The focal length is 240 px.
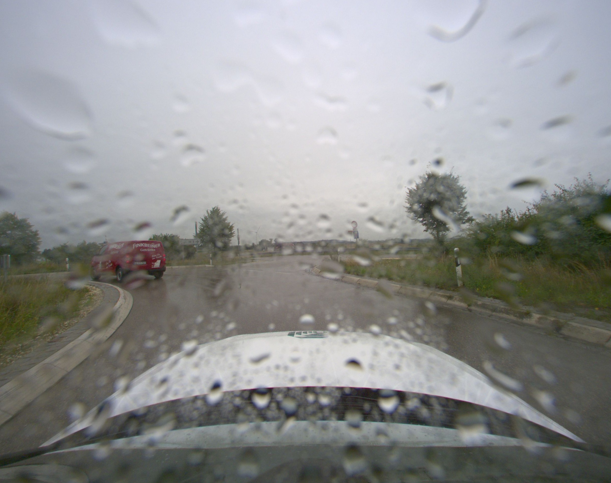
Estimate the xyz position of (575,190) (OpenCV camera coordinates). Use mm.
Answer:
(11571, -2153, 10459)

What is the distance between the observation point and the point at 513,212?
11.2 m

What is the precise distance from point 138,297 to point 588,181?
18.1 meters

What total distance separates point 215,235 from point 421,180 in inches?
858

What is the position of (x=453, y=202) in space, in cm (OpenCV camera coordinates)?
(934, -241, 1530)

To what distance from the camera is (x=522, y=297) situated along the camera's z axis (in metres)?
5.12

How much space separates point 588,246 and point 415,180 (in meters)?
9.11

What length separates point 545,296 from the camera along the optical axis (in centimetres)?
518

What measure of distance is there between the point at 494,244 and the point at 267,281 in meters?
9.74

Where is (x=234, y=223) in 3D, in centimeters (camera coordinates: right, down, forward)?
(-864, -212, 2930)

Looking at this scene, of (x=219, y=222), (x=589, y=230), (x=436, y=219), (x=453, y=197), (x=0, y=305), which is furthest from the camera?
(x=219, y=222)

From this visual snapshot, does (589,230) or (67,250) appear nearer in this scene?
(589,230)

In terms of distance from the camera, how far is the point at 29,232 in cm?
2651

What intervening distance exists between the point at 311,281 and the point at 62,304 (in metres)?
6.97

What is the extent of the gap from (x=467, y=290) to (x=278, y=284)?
232 inches

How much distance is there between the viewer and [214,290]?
835 centimetres

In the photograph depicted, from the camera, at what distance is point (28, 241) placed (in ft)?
82.5

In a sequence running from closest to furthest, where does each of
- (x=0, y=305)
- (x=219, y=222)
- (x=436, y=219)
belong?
(x=0, y=305) → (x=436, y=219) → (x=219, y=222)

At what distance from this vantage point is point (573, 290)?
207 inches

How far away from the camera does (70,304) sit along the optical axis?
5.55 metres

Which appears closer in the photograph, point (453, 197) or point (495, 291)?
point (495, 291)

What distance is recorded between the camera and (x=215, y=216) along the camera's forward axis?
27952 millimetres

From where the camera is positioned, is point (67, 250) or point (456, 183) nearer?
point (456, 183)
